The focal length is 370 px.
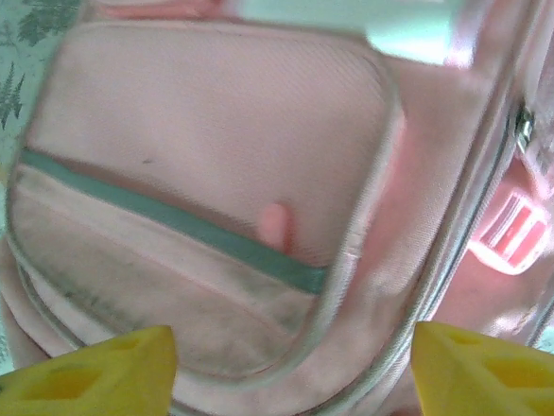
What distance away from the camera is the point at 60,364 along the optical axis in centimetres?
7.4

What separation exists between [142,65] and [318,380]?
0.173m

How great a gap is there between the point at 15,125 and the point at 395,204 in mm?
394

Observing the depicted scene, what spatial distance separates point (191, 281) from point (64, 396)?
0.295ft

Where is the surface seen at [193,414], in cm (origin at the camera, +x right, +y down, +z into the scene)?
(-3.6, 8.9, 16.0)

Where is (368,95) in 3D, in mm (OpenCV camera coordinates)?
(35, -43, 141)

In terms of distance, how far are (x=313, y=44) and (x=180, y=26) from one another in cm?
7.7

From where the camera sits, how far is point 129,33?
20.4cm

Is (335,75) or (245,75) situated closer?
(335,75)

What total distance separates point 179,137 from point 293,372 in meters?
0.116

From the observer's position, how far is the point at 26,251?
0.205 metres

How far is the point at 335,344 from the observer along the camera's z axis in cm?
14.0

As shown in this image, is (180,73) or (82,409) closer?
(82,409)

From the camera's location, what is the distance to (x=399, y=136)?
0.136 meters

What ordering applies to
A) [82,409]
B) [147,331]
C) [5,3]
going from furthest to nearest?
[5,3] > [147,331] > [82,409]

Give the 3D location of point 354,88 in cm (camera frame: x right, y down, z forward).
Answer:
(3.1, -4.7, 14.4)

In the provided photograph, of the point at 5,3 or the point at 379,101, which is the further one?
the point at 5,3

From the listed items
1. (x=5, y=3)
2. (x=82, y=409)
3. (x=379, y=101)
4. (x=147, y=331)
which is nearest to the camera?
(x=82, y=409)

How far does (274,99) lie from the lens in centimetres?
16.3

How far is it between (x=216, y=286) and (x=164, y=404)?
0.068 meters

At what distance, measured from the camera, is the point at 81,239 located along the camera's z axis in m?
0.193

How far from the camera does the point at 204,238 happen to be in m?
0.161

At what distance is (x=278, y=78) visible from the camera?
0.163m
